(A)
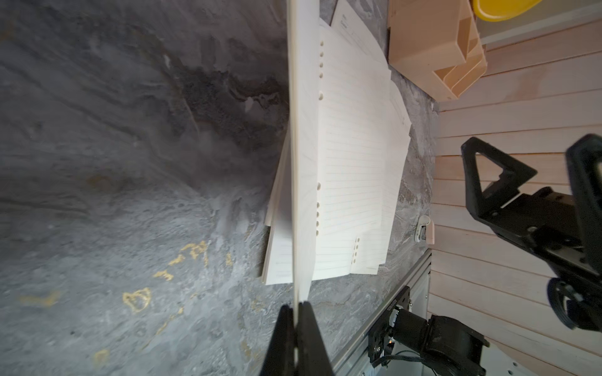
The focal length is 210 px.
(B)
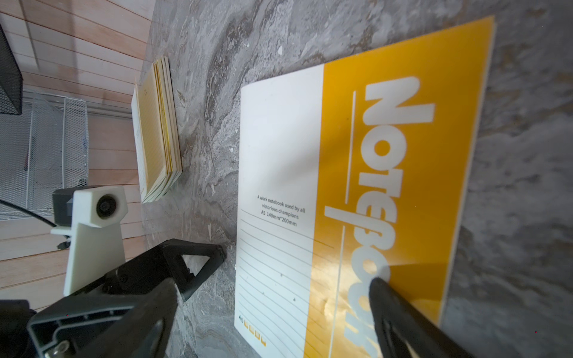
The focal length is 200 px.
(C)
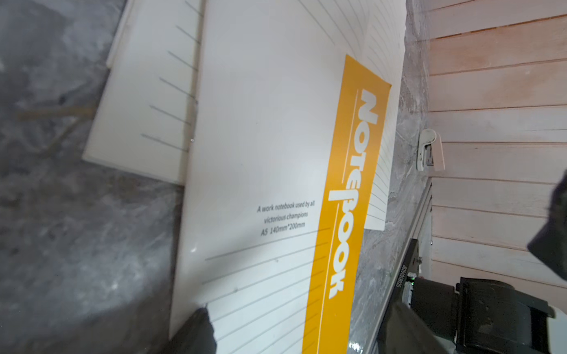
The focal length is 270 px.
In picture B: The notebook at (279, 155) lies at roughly 15.1 centimeters from the camera.
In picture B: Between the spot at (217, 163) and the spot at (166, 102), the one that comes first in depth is the spot at (217, 163).
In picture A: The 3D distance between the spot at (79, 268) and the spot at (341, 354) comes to 35.3 centimeters.
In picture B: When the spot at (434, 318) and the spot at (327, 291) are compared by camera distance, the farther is the spot at (327, 291).
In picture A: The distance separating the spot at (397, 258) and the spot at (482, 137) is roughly 39.3 centimeters.
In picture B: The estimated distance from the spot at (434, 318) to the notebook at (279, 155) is 11.6 centimeters.
